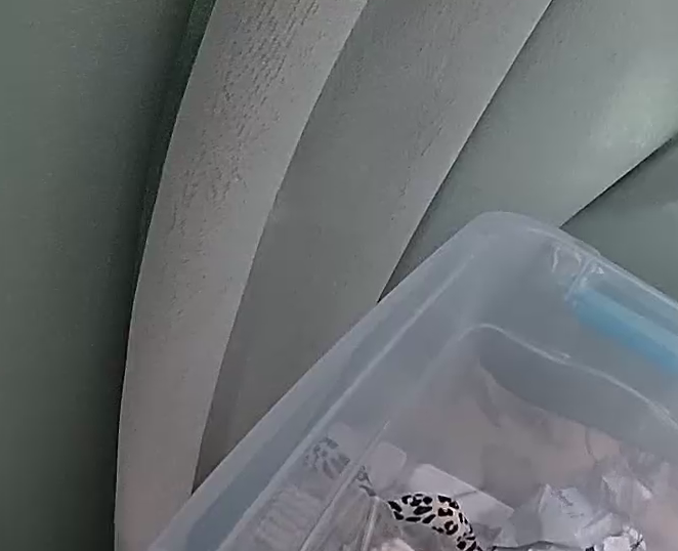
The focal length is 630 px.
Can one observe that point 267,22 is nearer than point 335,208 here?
Yes

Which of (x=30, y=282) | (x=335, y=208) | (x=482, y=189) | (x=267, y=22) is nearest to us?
(x=267, y=22)

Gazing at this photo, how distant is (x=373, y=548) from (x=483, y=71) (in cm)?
18.8

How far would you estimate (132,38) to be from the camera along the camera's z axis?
0.537 ft

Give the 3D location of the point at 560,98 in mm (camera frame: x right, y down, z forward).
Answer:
(93, -83, 265)

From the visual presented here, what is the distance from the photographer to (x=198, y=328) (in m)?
0.19

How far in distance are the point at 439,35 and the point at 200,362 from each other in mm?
134

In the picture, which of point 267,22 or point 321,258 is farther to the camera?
point 321,258

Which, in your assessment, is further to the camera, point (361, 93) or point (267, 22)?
point (361, 93)

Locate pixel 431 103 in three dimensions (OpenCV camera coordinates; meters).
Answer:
(0.031, -0.064, 0.229)

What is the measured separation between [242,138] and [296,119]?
0.01 m

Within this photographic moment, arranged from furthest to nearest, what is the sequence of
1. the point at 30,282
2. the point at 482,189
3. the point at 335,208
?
the point at 482,189
the point at 335,208
the point at 30,282

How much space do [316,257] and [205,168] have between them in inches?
4.02

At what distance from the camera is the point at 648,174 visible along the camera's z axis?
30.0 centimetres

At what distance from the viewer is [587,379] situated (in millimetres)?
284

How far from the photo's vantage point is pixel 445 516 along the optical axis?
0.26 metres

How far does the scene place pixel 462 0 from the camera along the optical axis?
20.2cm

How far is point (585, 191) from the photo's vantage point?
29.2 cm

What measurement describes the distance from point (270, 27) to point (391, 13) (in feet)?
0.22

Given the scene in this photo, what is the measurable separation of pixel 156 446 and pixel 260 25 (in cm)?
14.5

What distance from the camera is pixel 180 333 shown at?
190 millimetres

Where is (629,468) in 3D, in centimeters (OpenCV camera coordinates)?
(14.5, 9.5, 28.2)

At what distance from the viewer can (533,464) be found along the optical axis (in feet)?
0.99
